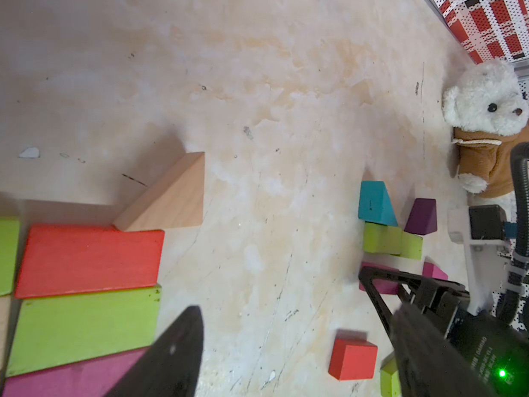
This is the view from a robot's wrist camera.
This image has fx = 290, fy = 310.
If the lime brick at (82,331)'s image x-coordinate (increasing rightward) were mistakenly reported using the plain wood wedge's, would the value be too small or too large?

too large

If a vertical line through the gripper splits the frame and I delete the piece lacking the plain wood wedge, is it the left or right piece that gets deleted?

right

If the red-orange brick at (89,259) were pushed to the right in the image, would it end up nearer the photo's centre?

yes

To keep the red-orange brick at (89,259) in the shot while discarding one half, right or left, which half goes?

right

